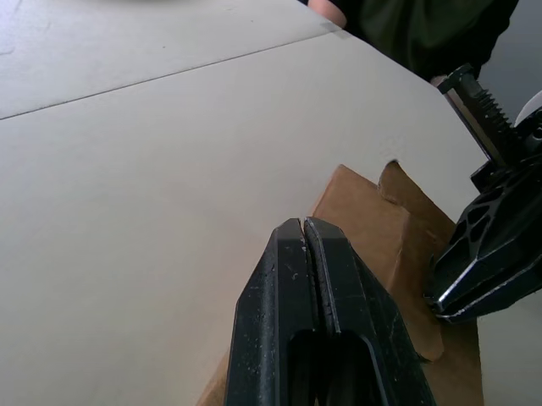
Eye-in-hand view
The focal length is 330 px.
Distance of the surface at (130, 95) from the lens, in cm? Estimated at 23.1 centimeters.
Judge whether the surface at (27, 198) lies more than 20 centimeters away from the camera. no
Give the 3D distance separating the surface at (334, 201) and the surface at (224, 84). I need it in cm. My estimate is 20.2 centimeters.
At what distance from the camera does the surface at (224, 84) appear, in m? The depth is 0.287 meters.
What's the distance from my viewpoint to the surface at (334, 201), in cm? That's 12.4 centimeters.
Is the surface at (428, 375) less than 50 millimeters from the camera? no
